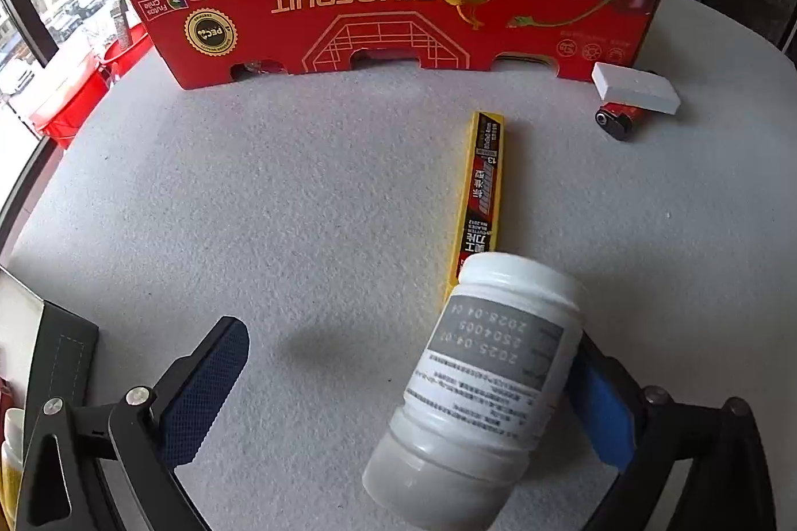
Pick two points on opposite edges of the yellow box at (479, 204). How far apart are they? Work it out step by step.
Actual size ≈ 1.3 cm
Edges: (465, 202), (499, 208)
Apparent size = √((499 - 465)² + (208 - 202)²) = 35 px
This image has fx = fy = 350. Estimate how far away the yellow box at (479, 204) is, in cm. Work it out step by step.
Distance = focal length · actual size / apparent size = 350 · 1.3 / 35 = 13.0 cm
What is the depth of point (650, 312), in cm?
10.7
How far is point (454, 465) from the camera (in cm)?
6.5
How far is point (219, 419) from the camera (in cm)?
10.2
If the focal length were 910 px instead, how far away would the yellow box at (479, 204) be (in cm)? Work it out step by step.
Distance = focal length · actual size / apparent size = 910 · 1.3 / 35 = 33.8 cm
